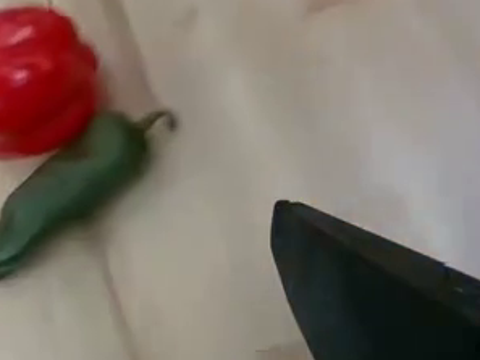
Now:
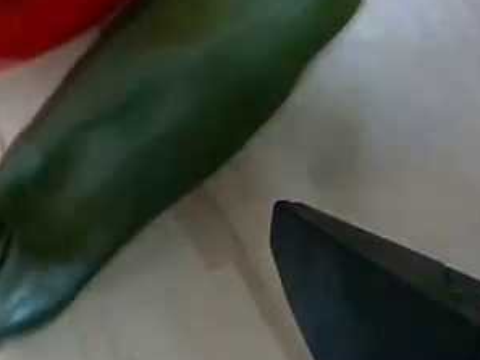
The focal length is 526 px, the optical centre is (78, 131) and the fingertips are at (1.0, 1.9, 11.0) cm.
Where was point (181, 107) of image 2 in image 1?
[72, 183]
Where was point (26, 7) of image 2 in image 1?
[25, 137]
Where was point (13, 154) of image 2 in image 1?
[13, 188]
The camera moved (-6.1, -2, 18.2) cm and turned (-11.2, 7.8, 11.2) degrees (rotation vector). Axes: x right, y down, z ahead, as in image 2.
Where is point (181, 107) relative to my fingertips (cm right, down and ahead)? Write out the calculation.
Same point in image 1: (72, 183)
Lens distortion: small
Corrected for the turn = (72, 183) rotated by (11.2, -7.8, -11.2) degrees = (0, 88)
Shift in x = 0 − 181 = -181 px
Pixels from centre = 0 − 78 = -78 px
Depth = (focal length × move right − pixels from centre × move ahead) ÷ shift = (526 × (-6.1) − (-78) × 18.2) ÷ (-181) = (-3208.6 − (-1419.6)) ÷ (-181) = -1789 ÷ (-181) = 9.9 cm
Right of the camera = (x − centre x) × depth ÷ focal length = (181 − 78) × 9.9 ÷ 526 = 1.9 cm
Down from the camera = (y − centre y) × depth ÷ focal length = (107 − 131) × 9.9 ÷ 526 = -0.5 cm
Offset = (right, down, depth) − fingertips = (1.9, -0.5, 9.9) − (1.0, 1.9, 11.0) = (0.9, -2.4, -1.1) cm
Between the fingers? no
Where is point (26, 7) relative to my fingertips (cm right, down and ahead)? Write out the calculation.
Same point in image 1: (25, 137)
Lens distortion: small
Corrected for the turn = (25, 137) rotated by (11.2, -7.8, -11.2) degrees = (-58, 50)
Shift in x = -58 − 26 = -84 px
Pixels from centre = -58 − 78 = -136 px
Depth = (focal length × move right − pixels from centre × move ahead) ÷ shift = (526 × (-6.1) − (-136) × 18.2) ÷ (-84) = (-3208.6 − (-2475.2)) ÷ (-84) = -733.4 ÷ (-84) = 8.7 cm
Right of the camera = (x − centre x) × depth ÷ focal length = (26 − 78) × 8.7 ÷ 526 = -0.9 cm
Down from the camera = (y − centre y) × depth ÷ focal length = (7 − 131) × 8.7 ÷ 526 = -2.1 cm
Offset = (right, down, depth) − fingertips = (-0.9, -2.1, 8.7) − (1.0, 1.9, 11.0) = (-1.9, -4.0, -2.3) cm
Between the fingers? no
